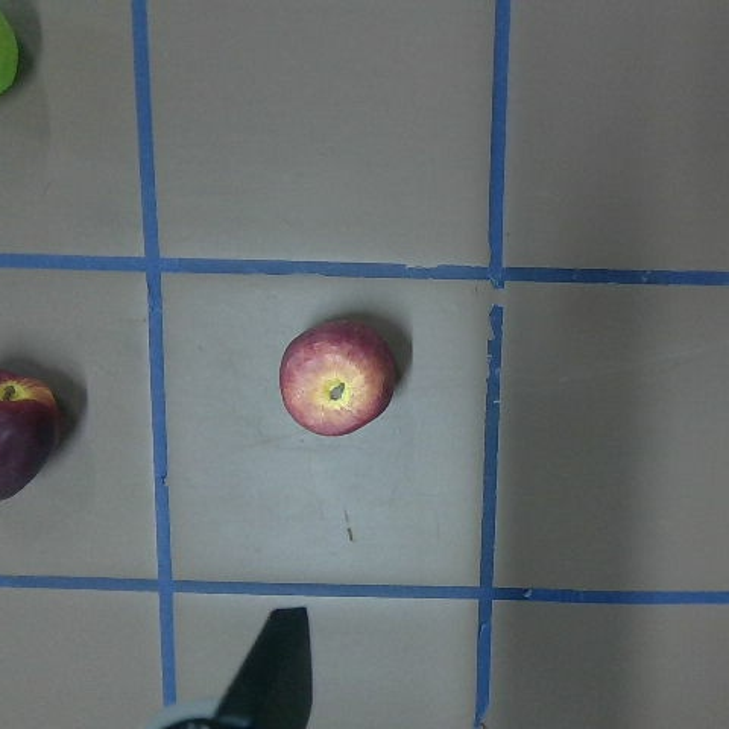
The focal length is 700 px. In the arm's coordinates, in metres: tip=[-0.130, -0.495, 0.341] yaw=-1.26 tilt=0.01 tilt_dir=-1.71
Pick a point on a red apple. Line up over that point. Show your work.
Red apple: pixel (337, 372)
Spot straight below the gripper: (480, 389)
Offset right in the image: about -0.090 m
Offset up in the image: about 0.023 m
Image right, in the arm's axes = (cos(yaw), sin(yaw)) = (cos(-1.26), sin(-1.26)) = (0.306, -0.952)
Image up, in the arm's axes = (-sin(yaw), cos(yaw)) = (0.952, 0.306)
Move = offset right * image right + offset up * image up = -0.090 * (0.306, -0.952) + 0.023 * (0.952, 0.306) = (-0.006, 0.093) m
New position = tip + move = (-0.130, -0.495) + (-0.006, 0.093) = (-0.136, -0.402) m
Distance to move = sqrt((-0.006)^2 + 0.093^2) = 0.093 m
Lined up to begin with (within 0.02 m)? 0.093 >= 0.02, so no
